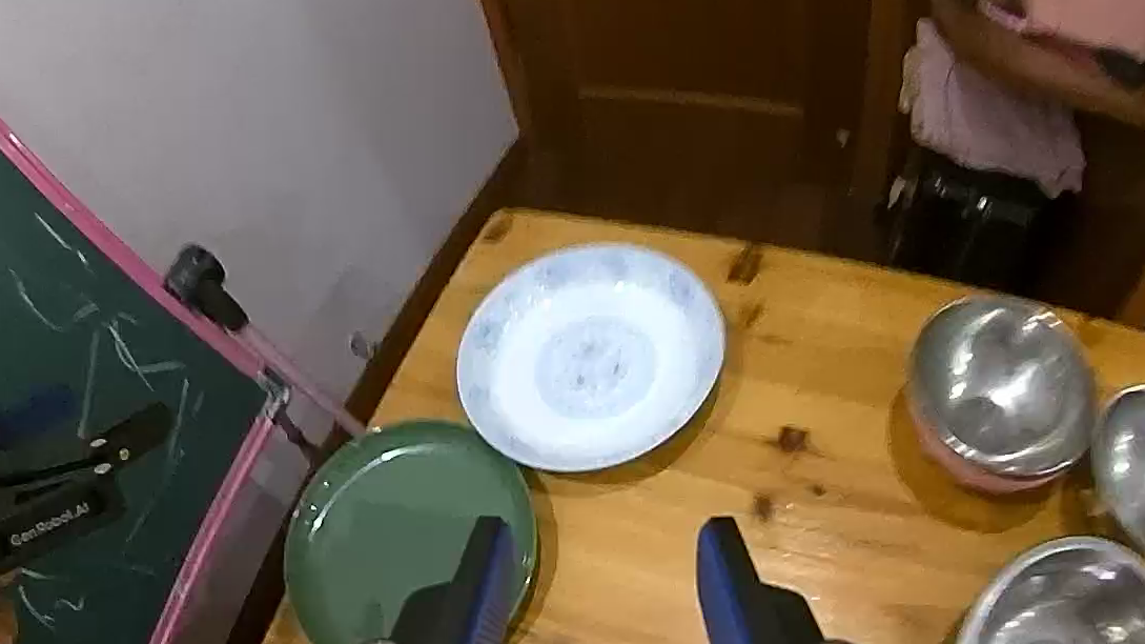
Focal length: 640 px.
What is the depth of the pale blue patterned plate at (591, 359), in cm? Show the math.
True size ~ 17.3 cm
Opposite edges: (472, 423), (708, 291)
Apparent size = sqrt((708 - 472)**2 + (423 - 291)**2) = 270 px
Depth = focal length * true size / apparent size = 640 * 17.3 / 270 = 41.0 cm
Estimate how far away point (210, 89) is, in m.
0.750
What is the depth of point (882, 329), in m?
0.408
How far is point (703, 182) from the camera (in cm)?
147.6
